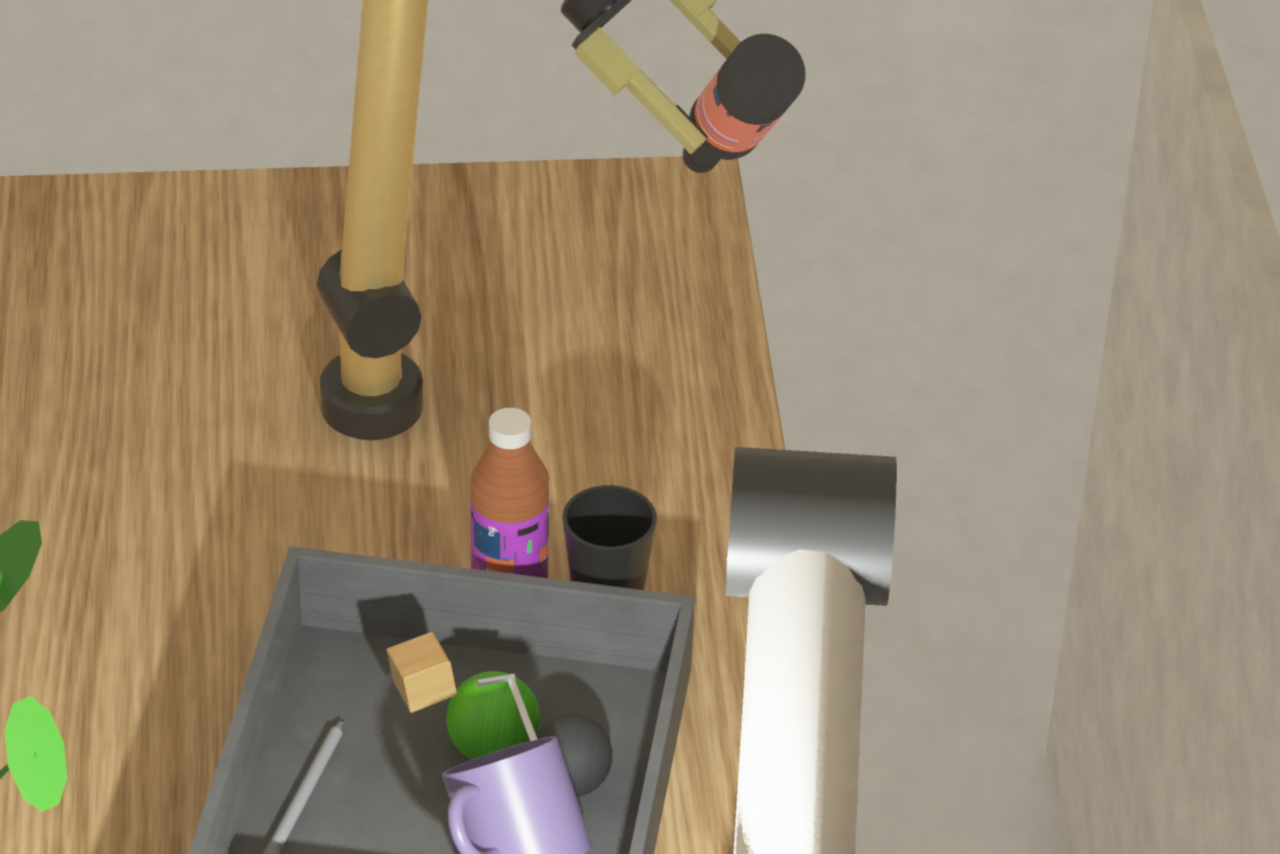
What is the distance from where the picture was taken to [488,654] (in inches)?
107.43

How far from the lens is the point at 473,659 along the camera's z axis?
2.725 metres

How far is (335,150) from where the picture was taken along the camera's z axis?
175.58 inches

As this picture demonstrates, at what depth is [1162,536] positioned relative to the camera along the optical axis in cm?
317.0

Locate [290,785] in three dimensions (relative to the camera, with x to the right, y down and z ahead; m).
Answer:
(-0.248, 0.255, 2.626)

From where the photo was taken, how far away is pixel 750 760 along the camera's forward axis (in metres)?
2.083

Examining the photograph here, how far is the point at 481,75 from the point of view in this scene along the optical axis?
458.0cm

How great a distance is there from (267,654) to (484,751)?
17.0 centimetres

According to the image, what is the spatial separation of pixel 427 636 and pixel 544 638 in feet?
0.410

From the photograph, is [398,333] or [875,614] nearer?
[398,333]

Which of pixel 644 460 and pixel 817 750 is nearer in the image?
pixel 817 750

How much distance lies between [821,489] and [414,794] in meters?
0.609

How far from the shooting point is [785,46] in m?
2.787

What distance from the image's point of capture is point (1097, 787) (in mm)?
3491

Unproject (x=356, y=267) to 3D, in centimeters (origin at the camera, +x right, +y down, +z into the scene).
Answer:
(-21.6, -12.1, 281.2)

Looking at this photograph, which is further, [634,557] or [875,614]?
[875,614]

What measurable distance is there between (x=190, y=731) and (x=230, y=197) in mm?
621

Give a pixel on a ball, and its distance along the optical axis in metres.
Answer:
(581, 749), 2.587 metres
